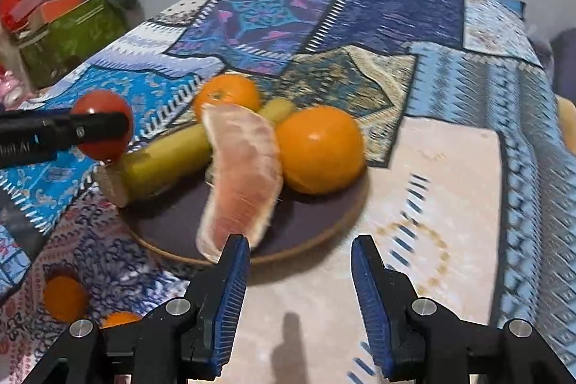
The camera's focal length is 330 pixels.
- A crop window starts centred on the image; to bring it closer to the tomato located at (95, 101), should it slide left or right?
- Left.
- In the camera view, does sliding the tomato located at (95, 101) away from the small orange located at (320, 140) mean moving it right or left?
- Left.
- Taking image rows numbered from the top, is the row of the tomato located at (95, 101) minus the row of the pomelo slice located at (249, 179) negative or positive?
- Negative.
